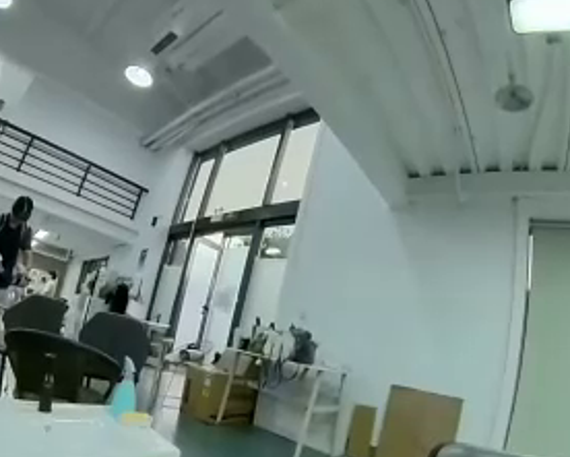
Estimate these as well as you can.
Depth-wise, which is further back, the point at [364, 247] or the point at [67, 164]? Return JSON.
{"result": "point at [67, 164]"}
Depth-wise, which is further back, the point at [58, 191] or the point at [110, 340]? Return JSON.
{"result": "point at [58, 191]"}
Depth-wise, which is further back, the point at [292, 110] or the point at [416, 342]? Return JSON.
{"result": "point at [292, 110]"}
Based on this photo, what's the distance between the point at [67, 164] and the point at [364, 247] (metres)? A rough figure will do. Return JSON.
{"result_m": 6.0}
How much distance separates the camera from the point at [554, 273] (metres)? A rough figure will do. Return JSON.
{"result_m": 2.0}
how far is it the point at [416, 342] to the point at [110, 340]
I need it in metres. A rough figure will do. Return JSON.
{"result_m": 2.3}
